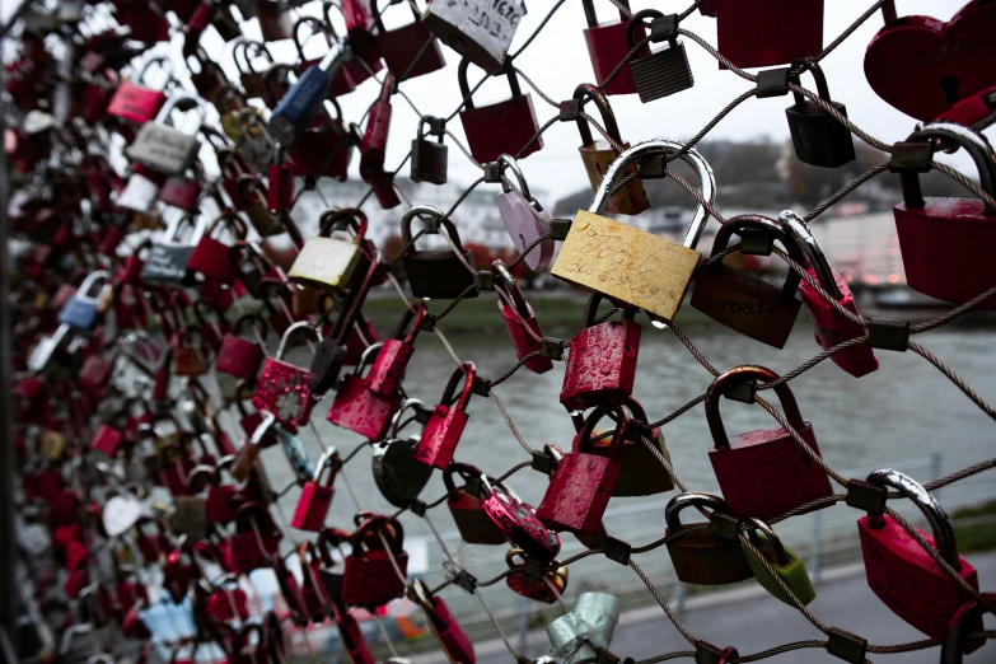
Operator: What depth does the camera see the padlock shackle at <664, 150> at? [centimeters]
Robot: 53.8 cm.
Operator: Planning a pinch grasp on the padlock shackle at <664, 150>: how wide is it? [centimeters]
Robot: 4.7 cm.
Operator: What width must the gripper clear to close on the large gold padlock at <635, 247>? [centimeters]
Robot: 5.7 cm.
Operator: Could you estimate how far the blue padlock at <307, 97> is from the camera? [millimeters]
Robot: 757 mm.
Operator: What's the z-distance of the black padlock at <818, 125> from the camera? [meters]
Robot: 0.504 m.
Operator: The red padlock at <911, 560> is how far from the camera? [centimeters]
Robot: 47.2 cm.
